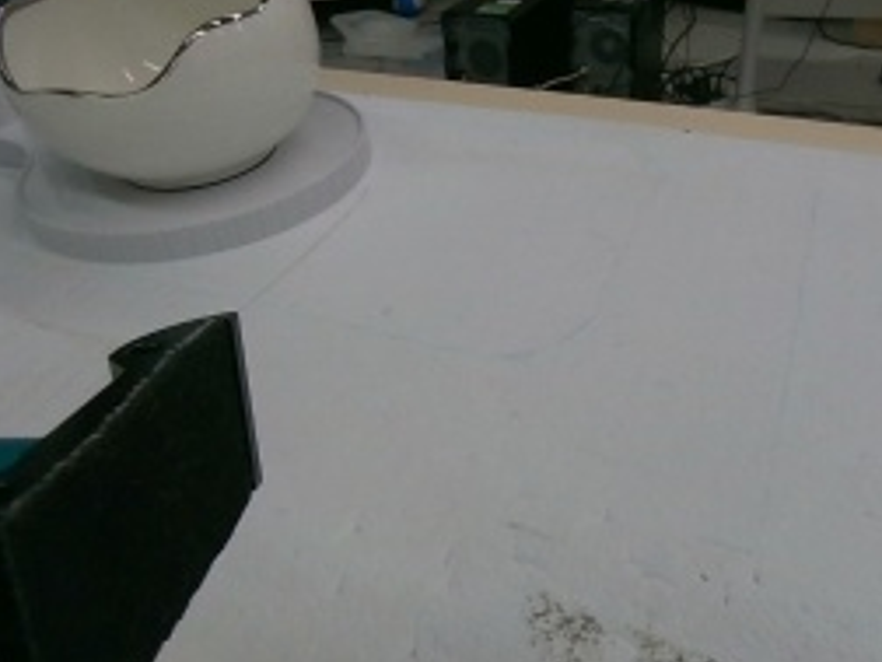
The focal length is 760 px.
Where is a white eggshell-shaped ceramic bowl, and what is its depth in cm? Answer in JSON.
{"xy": [131, 12], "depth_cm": 37.1}
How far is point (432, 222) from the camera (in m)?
0.34
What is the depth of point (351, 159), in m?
0.37
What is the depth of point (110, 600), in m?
0.06
